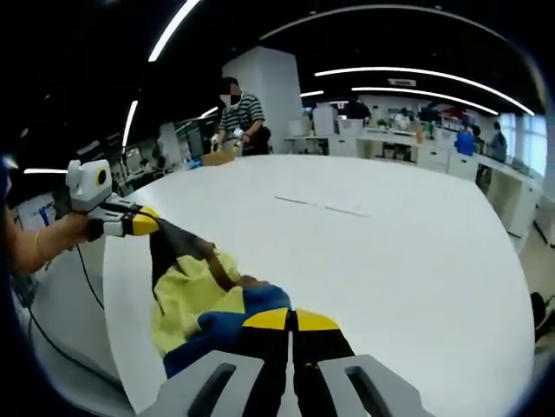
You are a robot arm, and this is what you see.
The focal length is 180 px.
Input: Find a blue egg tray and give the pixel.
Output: Not visible.
Input: Depth check: which is nearer the camera, point (437, 163) or point (252, 325)?
Output: Point (252, 325).
Input: Of the two, the garment at (195, 300) and point (388, 333), which one is farther back?
Output: The garment at (195, 300).
